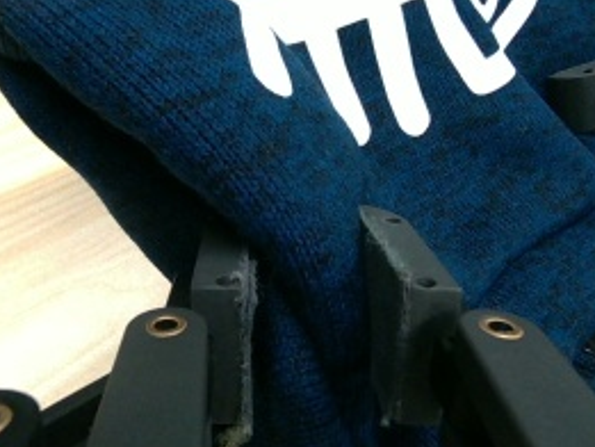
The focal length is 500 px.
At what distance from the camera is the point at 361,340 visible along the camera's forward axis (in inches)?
3.66

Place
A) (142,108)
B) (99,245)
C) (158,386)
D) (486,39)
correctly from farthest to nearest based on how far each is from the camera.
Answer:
(99,245) → (486,39) → (142,108) → (158,386)

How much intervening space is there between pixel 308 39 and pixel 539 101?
9.5cm

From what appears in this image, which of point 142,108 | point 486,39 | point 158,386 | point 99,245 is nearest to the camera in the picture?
point 158,386

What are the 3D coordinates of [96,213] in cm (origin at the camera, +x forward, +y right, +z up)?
(23.6, -9.9, 0.5)

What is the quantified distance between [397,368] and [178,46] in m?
0.064

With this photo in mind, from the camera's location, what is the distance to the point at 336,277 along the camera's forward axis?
0.090 m

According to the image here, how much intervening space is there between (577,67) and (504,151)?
55 millimetres

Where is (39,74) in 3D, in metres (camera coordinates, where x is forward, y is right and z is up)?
(0.088, -0.048, 0.028)

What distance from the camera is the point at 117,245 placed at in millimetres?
230

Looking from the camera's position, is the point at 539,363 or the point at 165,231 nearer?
the point at 539,363

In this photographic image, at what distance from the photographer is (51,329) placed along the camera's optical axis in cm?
19.4

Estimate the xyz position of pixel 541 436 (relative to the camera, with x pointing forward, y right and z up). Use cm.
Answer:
(5.2, 2.4, -2.2)

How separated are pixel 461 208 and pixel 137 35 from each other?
10.5 centimetres

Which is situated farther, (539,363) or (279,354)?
(279,354)

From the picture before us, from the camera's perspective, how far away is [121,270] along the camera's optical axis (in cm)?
22.3

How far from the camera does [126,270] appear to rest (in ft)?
0.735

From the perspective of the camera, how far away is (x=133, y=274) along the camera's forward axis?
0.224 m

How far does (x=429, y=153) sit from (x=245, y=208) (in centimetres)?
7.9

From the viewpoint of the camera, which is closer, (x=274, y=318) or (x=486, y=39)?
(x=274, y=318)

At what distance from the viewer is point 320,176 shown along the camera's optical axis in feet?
0.303

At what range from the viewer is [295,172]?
0.088 metres

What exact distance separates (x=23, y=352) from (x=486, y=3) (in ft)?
0.695
